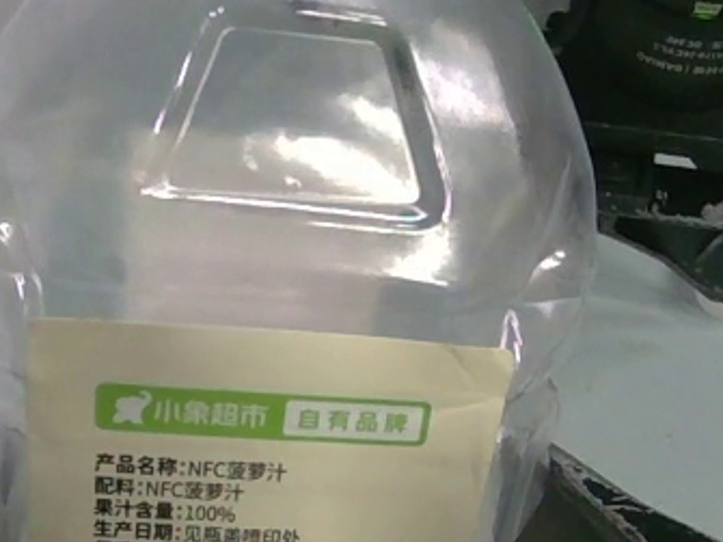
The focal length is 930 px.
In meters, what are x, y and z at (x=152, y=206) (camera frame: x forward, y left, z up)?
(0.095, 0.022, 0.007)

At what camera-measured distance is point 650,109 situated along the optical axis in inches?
11.70

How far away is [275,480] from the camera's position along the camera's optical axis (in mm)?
101

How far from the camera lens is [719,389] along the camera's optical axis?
0.383 metres

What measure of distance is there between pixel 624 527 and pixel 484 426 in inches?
0.71

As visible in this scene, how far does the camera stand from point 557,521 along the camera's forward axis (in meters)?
0.113

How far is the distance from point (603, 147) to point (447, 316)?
220 millimetres

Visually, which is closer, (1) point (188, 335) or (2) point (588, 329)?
(1) point (188, 335)

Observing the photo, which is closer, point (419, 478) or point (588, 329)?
point (419, 478)

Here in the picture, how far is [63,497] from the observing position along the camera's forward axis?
0.098 metres

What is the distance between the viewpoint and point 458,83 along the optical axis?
0.102m

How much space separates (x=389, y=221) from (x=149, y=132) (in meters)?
0.027

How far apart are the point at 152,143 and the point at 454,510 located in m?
0.053

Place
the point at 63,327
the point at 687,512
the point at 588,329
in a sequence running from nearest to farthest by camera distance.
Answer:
the point at 63,327 < the point at 687,512 < the point at 588,329

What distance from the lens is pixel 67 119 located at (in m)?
0.097

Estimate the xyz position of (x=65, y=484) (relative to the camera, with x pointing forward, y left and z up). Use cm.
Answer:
(9.8, 3.2, -2.3)

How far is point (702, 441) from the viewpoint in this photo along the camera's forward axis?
374 mm

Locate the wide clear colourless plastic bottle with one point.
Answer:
(270,206)
